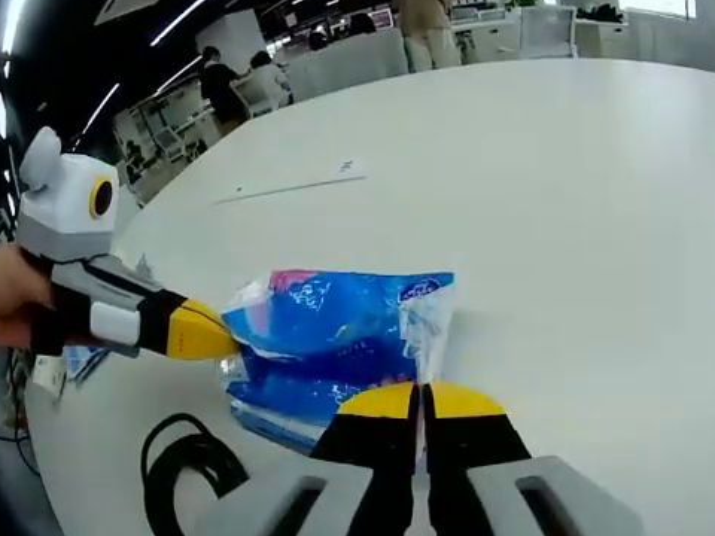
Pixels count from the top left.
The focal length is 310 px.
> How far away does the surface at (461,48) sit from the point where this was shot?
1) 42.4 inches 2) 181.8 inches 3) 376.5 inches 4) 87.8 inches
4
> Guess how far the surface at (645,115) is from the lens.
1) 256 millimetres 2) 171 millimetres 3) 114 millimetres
1
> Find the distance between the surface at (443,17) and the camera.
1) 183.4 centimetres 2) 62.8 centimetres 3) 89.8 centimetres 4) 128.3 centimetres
1
